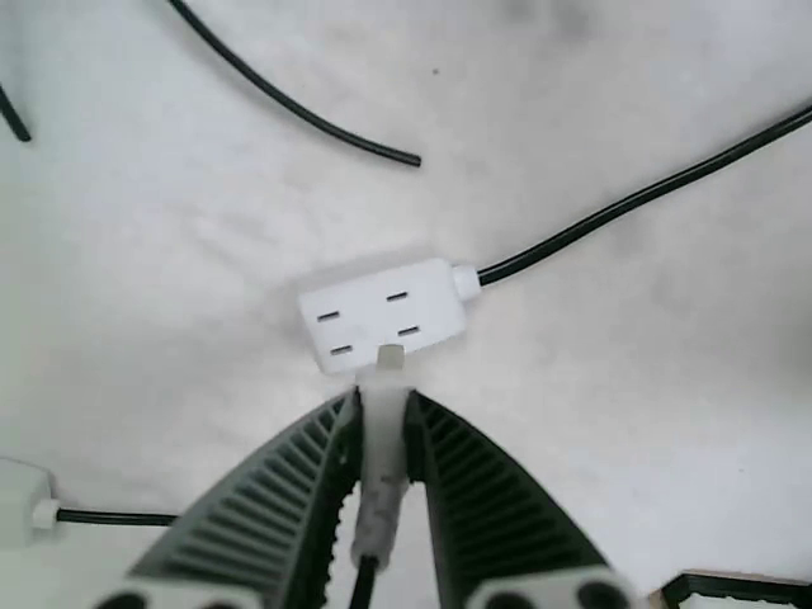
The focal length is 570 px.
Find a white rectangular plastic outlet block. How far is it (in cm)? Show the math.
Position in the image: (407, 305)
Endpoints: (311, 336), (478, 288)
Apparent size = sqrt((478 - 311)^2 + (336 - 288)^2) = 174 px
Real size: about 5.7 cm
Depth = focal length * real size / apparent size = 570 * 5.7 / 174 = 18.7 cm
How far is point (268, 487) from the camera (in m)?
0.098
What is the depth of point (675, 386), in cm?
20.9
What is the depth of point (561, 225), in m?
0.174
